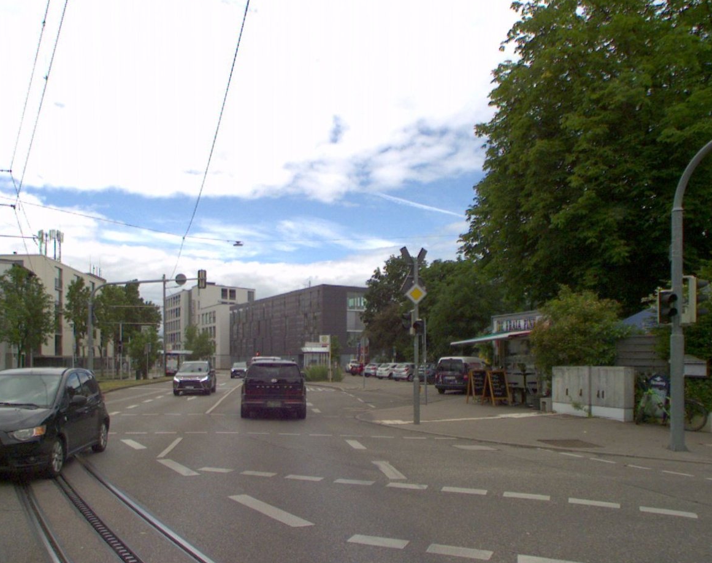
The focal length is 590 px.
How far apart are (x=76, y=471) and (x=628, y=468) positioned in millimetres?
8475

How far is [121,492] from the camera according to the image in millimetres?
6618

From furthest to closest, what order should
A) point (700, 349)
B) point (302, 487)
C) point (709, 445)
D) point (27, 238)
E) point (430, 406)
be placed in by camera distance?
point (27, 238) > point (430, 406) > point (700, 349) > point (709, 445) > point (302, 487)

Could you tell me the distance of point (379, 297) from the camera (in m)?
64.4

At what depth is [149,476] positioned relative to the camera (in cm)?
759

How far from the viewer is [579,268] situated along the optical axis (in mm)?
23790

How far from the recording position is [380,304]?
214ft

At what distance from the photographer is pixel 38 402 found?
7.99m

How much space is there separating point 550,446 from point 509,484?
512cm

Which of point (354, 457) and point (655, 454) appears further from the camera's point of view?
point (655, 454)

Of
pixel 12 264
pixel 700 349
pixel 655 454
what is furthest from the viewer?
pixel 12 264

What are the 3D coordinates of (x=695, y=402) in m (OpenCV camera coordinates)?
(7.72, 2.88, 15.01)

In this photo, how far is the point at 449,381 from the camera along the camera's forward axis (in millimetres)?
29036

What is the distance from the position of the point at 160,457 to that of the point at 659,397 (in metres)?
12.1

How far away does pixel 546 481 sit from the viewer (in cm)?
805

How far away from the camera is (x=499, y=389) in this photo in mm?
20314

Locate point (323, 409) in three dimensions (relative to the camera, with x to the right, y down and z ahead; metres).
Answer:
(-1.22, 4.42, 20.43)

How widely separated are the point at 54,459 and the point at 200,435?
4.81 metres

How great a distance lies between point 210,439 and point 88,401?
3291mm

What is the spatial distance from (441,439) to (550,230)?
13.2m

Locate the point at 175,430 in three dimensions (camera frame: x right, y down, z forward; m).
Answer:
(-4.21, 3.40, 13.00)

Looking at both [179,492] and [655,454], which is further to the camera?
[655,454]

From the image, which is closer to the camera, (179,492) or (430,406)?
(179,492)
